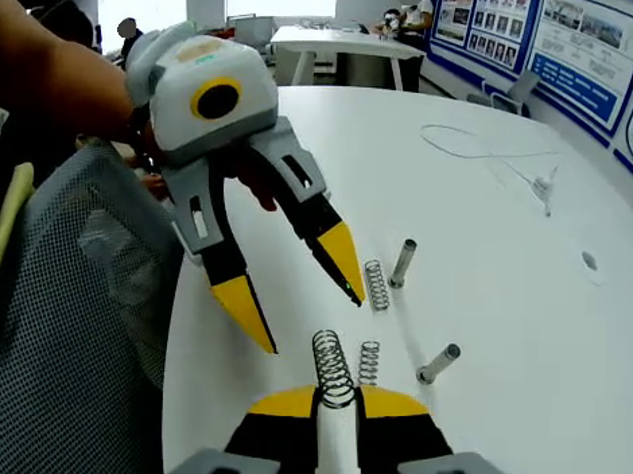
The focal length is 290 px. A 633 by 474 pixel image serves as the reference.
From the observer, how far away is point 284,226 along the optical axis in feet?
1.092

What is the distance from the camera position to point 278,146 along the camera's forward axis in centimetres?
17.5

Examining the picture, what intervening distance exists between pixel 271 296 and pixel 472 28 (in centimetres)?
393.8

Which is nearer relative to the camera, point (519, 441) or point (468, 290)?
point (519, 441)

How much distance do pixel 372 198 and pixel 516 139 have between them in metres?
0.584

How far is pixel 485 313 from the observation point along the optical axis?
0.829 feet

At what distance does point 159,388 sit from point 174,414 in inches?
2.15

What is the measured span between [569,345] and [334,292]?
29.0cm

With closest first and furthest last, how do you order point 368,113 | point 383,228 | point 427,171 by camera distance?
point 383,228 → point 427,171 → point 368,113

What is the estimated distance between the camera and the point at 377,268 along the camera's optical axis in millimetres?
282

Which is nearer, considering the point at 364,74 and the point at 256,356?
the point at 256,356

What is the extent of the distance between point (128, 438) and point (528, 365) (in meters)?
0.389

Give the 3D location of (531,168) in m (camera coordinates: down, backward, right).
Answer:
(-0.165, -0.499, 0.484)

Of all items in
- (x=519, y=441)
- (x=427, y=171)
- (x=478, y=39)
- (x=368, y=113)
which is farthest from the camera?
(x=478, y=39)

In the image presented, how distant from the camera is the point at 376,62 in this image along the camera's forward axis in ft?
7.974

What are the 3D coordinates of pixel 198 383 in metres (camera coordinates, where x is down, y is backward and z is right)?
(0.121, -0.202, -0.102)

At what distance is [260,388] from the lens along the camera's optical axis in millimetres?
203

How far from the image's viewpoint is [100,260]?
20.7cm

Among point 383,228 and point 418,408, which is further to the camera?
point 383,228

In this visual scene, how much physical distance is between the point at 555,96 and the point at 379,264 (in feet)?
8.772

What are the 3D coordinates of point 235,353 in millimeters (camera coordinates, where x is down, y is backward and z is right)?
(99, -224, -72)

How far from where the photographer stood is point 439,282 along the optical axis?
0.921 feet

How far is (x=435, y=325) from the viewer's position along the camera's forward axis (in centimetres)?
24.5
